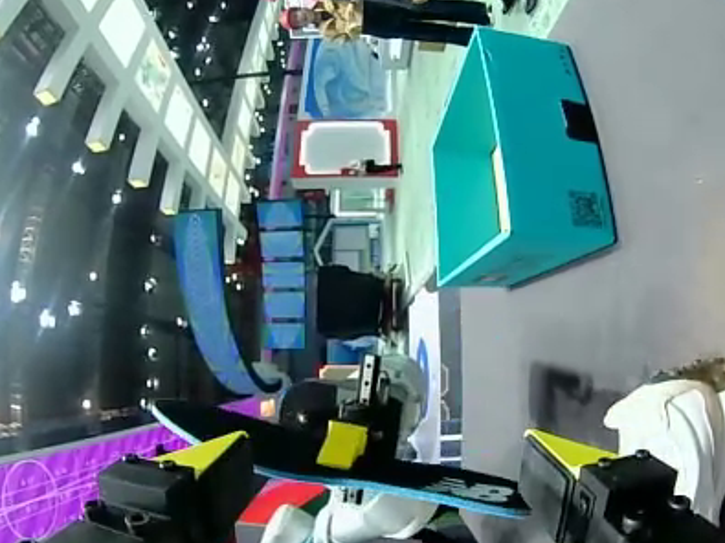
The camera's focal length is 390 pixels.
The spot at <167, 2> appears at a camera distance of 5.95 metres.
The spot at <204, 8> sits 7.11 metres from the camera.
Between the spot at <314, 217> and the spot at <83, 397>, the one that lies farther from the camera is the spot at <314, 217>.
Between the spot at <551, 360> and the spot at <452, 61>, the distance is 4.33 metres.
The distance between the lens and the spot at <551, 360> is 0.53 metres.
